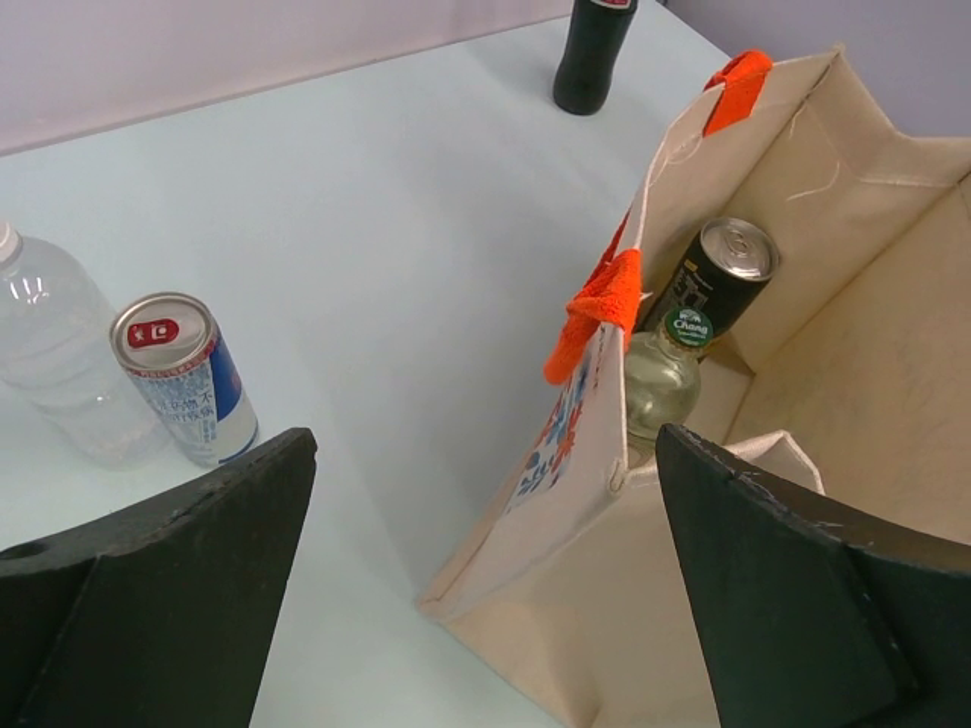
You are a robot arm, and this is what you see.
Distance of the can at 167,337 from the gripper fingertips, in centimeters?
23.9
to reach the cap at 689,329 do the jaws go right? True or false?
True
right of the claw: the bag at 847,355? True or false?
True
